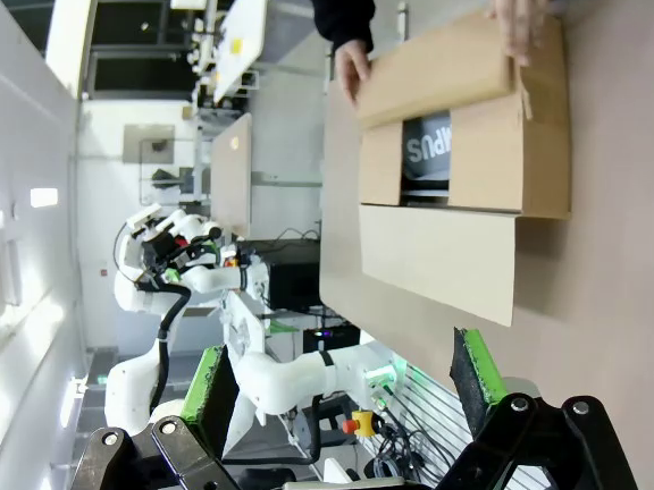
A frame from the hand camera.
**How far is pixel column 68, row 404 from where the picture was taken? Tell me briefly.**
Pixel column 68, row 404 sits about 3.67 metres away.

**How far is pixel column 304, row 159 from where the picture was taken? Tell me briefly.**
Pixel column 304, row 159 sits about 3.19 metres away.

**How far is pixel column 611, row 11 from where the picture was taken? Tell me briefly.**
Pixel column 611, row 11 sits about 0.34 metres away.

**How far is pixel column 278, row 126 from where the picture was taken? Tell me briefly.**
Pixel column 278, row 126 sits about 3.78 metres away.

